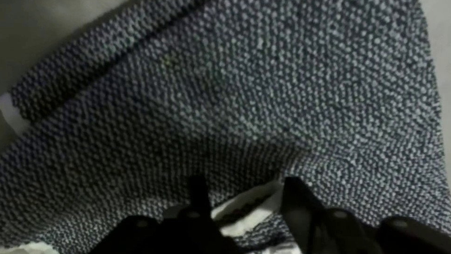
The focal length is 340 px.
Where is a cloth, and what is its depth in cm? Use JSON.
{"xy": [249, 87], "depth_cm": 15.6}
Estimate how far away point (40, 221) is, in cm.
16.8
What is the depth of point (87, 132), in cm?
15.2
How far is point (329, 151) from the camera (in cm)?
17.1
